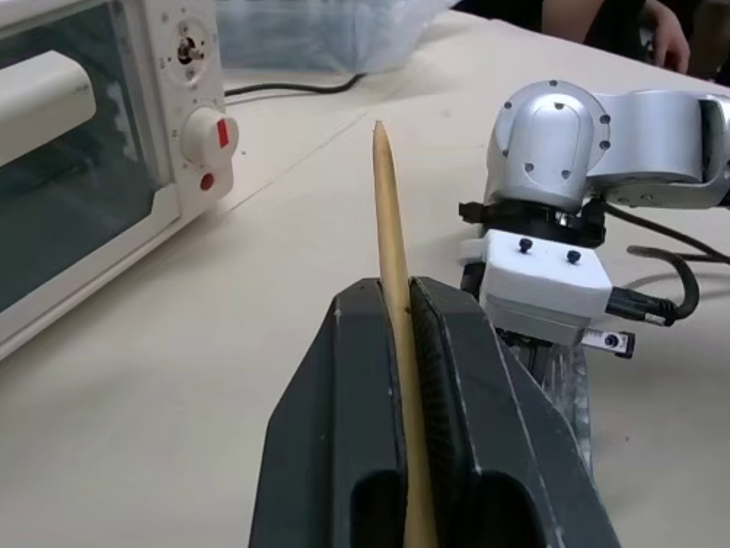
Q1. What's the depth of the spot at pixel <550, 279> in this frame?
A1. I'd say 24.1 centimeters.

Q2. Depth of the spot at pixel <32, 48> from the viewer?
A2. Somewhere near 25.5 centimeters.

Q3. Please report the distance between the lens and the spot at pixel <536, 198>.
A3. The depth is 28.2 centimeters.

Q4. The spot at pixel <107, 9> — depth?
A4. It's roughly 27.8 centimeters from the lens.

